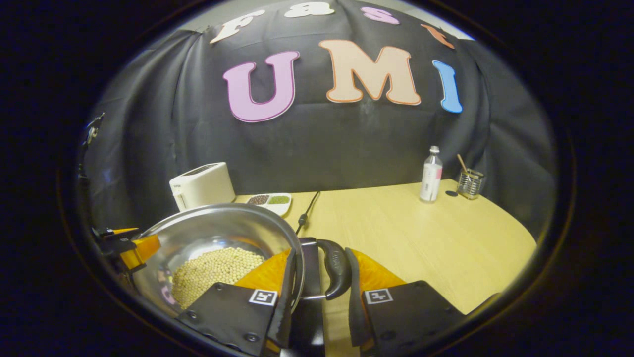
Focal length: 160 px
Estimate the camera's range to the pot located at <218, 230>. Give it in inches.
Maybe 8.7 in.
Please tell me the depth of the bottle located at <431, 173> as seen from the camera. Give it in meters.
It's about 0.395 m away.
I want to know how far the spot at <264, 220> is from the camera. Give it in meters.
That's 0.199 m.
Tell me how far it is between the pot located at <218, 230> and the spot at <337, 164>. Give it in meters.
Looks like 0.447 m.
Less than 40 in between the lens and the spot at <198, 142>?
yes
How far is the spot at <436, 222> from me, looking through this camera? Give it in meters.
That's 0.329 m.
